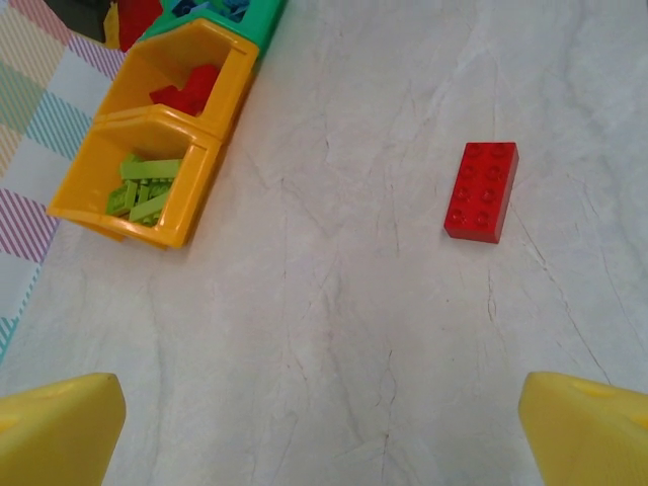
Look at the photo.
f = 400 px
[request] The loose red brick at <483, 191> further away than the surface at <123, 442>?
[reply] no
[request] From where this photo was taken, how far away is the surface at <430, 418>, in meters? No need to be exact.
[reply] 0.23 meters.
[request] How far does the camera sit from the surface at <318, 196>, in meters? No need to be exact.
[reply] Maybe 0.35 meters.
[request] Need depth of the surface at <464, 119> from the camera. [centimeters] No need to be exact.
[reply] The depth is 30 centimeters.
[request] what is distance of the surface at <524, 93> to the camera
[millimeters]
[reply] It's roughly 281 millimeters from the lens.
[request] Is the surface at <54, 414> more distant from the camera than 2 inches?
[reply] yes
